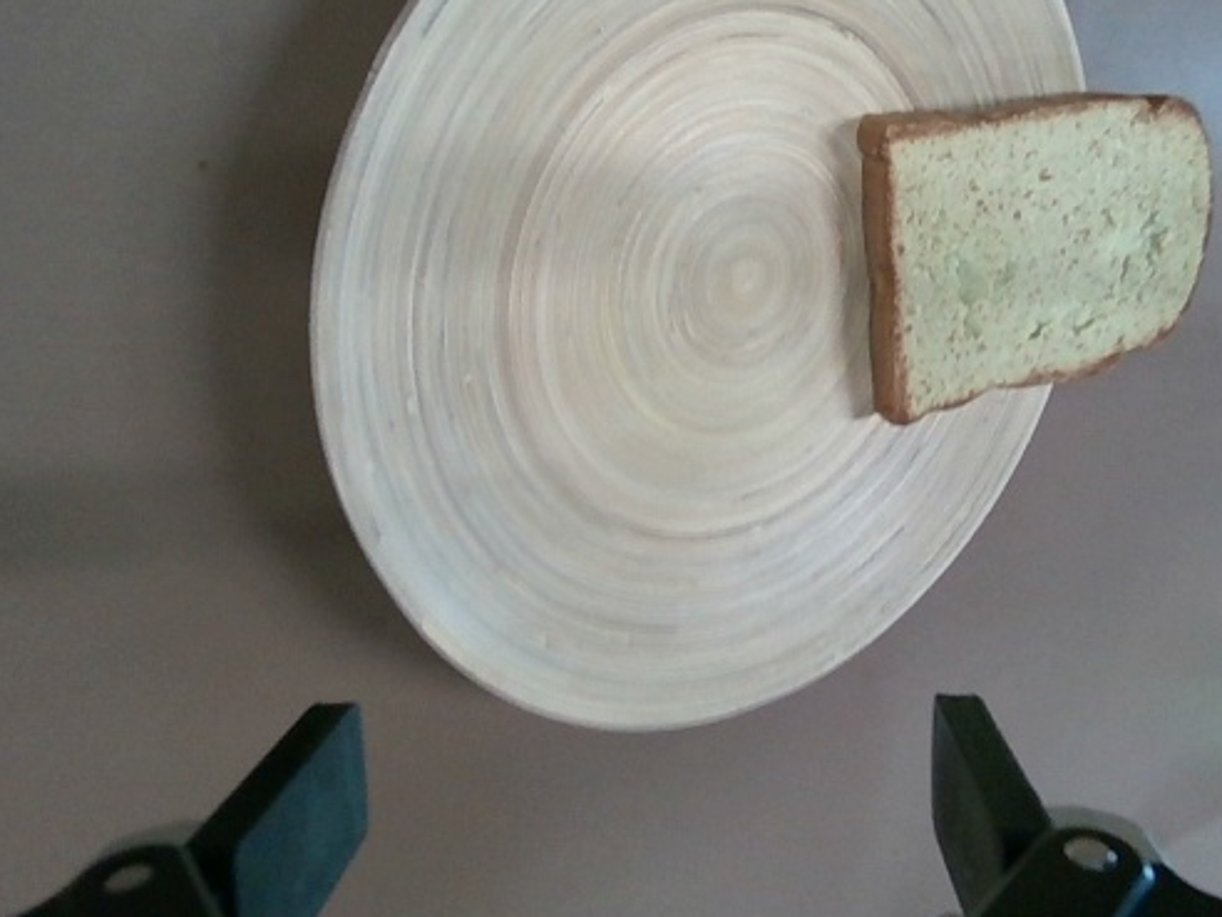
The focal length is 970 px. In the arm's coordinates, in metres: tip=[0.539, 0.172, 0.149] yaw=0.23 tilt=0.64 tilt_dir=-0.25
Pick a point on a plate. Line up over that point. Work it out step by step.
Plate: pixel (624, 485)
Going straight down, the gripper lands at: (423, 455)
Offset right in the picture: about 0.070 m
Offset up in the picture: about -0.040 m
Picture right, in the arm's axes = (cos(yaw), sin(yaw)) = (cos(0.23), sin(0.23)) = (0.974, 0.228)
Picture up, in the arm's axes = (-sin(yaw), cos(yaw)) = (-0.228, 0.974)
Move = offset right * picture right + offset up * picture up = 0.070 * (0.974, 0.228) + (-0.040) * (-0.228, 0.974) = (0.077, -0.023) m
Target = tip + move = (0.539, 0.172) + (0.077, -0.023) = (0.616, 0.149) m
Length of the move = sqrt(0.077^2 + (-0.023)^2) = 0.080 m
Lined up before moving (within 0.02 m)? 0.080 >= 0.02, so no
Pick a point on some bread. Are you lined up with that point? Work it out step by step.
Bread: pixel (1034, 229)
Going straight down, the gripper lands at: (423, 455)
Offset right in the picture: about 0.232 m
Offset up in the picture: about 0.029 m
Picture right, in the arm's axes = (cos(yaw), sin(yaw)) = (cos(0.23), sin(0.23)) = (0.974, 0.228)
Picture up, in the arm's axes = (-sin(yaw), cos(yaw)) = (-0.228, 0.974)
Move = offset right * picture right + offset up * picture up = 0.232 * (0.974, 0.228) + 0.029 * (-0.228, 0.974) = (0.219, 0.081) m
Target = tip + move = (0.539, 0.172) + (0.219, 0.081) = (0.758, 0.253) m
Length of the move = sqrt(0.219^2 + 0.081^2) = 0.233 m
Lined up (within 0.02 m)? 0.233 >= 0.02, so no
